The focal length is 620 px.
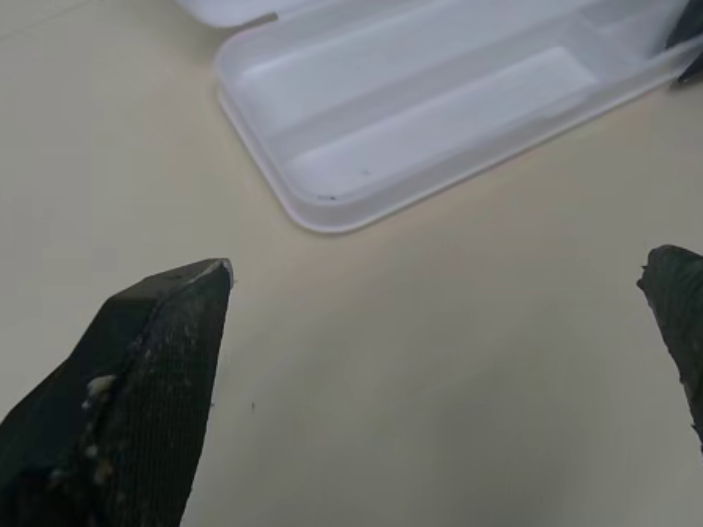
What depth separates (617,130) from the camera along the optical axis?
247 mm

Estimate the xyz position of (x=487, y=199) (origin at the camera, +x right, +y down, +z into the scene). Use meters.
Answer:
(0.052, -0.025, 0.232)

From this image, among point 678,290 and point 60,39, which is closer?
point 678,290

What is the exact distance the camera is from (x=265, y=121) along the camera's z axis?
242mm

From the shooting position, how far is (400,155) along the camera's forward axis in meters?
0.240

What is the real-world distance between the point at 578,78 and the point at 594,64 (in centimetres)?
1.0

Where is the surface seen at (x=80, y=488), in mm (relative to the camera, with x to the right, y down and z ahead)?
(-25, 21, 61)

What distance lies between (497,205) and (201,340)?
6.40 inches

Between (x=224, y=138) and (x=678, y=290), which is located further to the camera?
(x=224, y=138)

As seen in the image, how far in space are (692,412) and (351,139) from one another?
0.178 metres

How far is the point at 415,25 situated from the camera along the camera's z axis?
26.7 centimetres

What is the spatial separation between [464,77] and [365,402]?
0.488ft

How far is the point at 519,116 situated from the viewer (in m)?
0.226

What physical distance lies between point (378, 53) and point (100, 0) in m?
0.143

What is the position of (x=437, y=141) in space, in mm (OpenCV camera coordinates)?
(35, -49, 244)

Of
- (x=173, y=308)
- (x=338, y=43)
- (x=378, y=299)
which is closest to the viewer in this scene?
(x=173, y=308)

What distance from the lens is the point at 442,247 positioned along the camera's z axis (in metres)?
0.222

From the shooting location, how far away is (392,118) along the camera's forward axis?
9.83 inches

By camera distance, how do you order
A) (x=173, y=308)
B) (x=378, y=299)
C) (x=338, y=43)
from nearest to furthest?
(x=173, y=308) → (x=378, y=299) → (x=338, y=43)

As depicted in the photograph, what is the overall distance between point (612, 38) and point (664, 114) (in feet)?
0.135

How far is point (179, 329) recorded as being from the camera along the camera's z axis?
79mm

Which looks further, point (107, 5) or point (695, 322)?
point (107, 5)

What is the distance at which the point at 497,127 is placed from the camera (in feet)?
0.729
